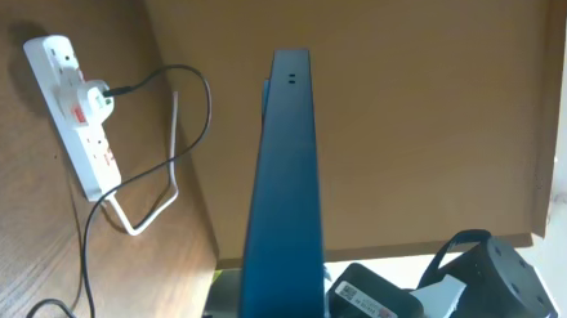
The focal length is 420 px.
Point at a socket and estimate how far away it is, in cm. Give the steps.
Pixel: (79, 106)
Edges: (52, 36), (114, 186)
Size in the image = √((114 - 52)² + (186 - 36)²) = 162 px
Physical size ≈ 19.7 cm
Depth = focal length × physical size / size in the image = 420 × 19.7 / 162 = 51.1 cm
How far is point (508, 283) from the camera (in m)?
0.245
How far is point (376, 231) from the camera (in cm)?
103.4
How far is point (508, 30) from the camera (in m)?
0.801
